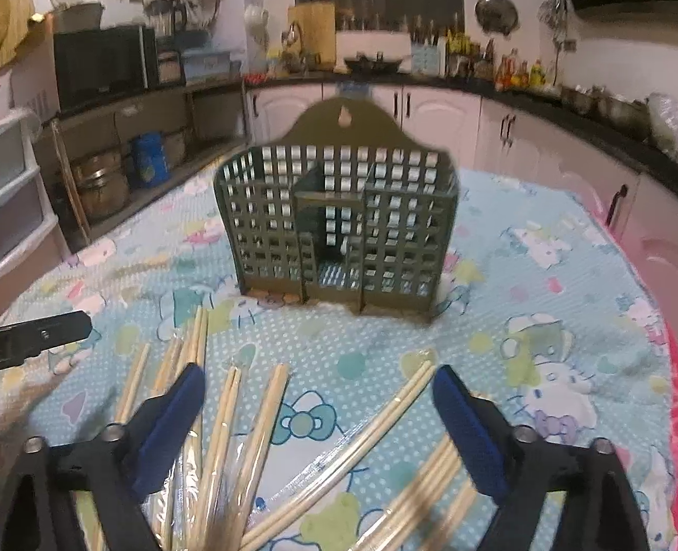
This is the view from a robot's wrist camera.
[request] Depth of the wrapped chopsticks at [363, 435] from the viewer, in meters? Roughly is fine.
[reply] 0.17
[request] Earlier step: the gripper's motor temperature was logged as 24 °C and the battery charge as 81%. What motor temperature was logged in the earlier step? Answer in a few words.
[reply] 24 °C
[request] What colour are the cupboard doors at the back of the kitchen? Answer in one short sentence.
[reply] The cupboard doors are white.
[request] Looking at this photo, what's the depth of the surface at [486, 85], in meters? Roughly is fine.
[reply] 1.47
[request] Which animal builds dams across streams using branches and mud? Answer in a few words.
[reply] The beaver
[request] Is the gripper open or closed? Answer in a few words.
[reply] It is open.
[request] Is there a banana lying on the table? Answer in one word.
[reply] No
